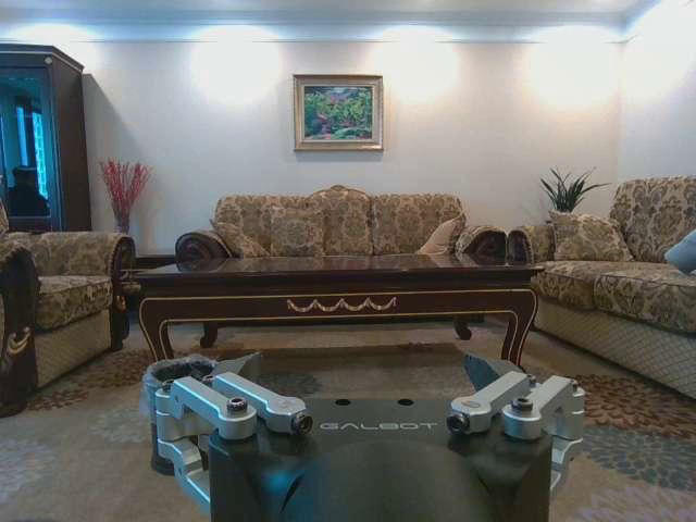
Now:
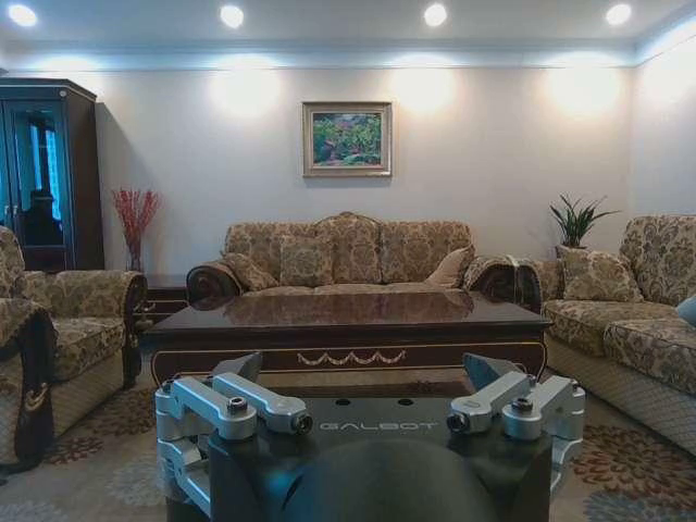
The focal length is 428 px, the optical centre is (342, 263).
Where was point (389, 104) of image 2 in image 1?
[381, 78]
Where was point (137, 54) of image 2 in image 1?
[125, 25]
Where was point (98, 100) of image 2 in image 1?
[85, 71]
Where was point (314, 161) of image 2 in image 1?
[305, 134]
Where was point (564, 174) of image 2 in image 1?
[555, 149]
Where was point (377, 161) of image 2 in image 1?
[369, 135]
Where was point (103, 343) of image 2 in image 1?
[89, 296]
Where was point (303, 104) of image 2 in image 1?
[294, 77]
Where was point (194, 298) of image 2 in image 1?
[183, 261]
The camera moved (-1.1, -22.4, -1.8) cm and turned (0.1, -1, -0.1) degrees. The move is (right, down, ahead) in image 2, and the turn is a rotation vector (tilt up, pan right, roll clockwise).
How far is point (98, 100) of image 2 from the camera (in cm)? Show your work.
Match in image 1: (85, 71)
Lens distortion: small
Corrected for the turn = (85, 71) rotated by (-0.1, 1, 0.1) degrees = (96, 73)
Parallax in y = 73 - 100 = -27 px
Pixels from centre = 73 - 263 = -190 px
Depth = (focal length * move down - pixels from centre * move ahead) / parallax = (428 * (-22.4) - (-190) * (-1.8)) / (-27) = (-9587.2 - 342) / (-27) = -9929.2 / (-27) = 367.7 cm
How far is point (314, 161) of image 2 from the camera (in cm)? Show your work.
Match in image 1: (305, 134)
Lens distortion: small
Corrected for the turn = (305, 134) rotated by (-0.1, 1, 0.1) degrees = (313, 135)
Parallax in y = 135 - 161 = -26 px
Pixels from centre = 135 - 263 = -128 px
Depth = (focal length * move down - pixels from centre * move ahead) / parallax = (428 * (-22.4) - (-128) * (-1.8)) / (-26) = (-9587.2 - 230.4) / (-26) = -9817.6 / (-26) = 377.6 cm
